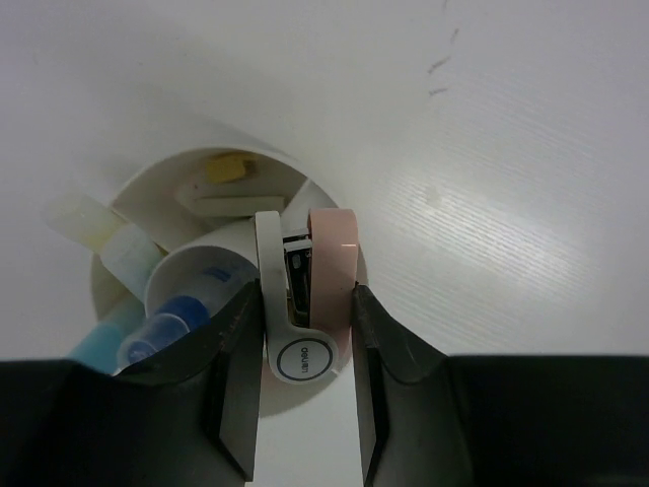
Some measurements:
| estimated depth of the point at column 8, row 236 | 30.4 centimeters |
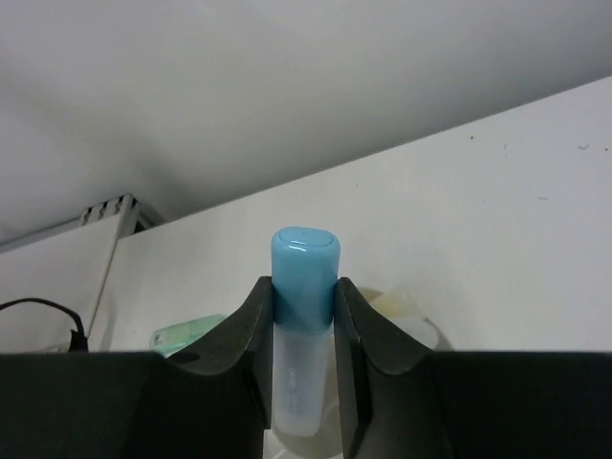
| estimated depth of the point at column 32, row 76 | 44.1 centimeters |
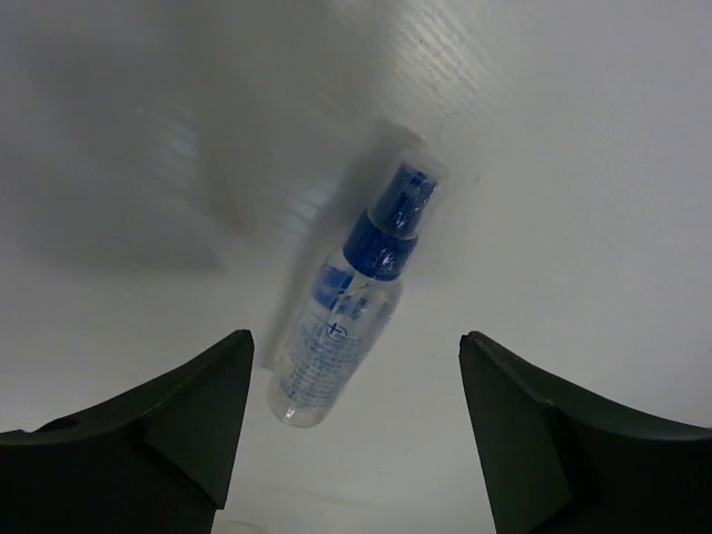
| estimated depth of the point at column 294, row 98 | 13.1 centimeters |
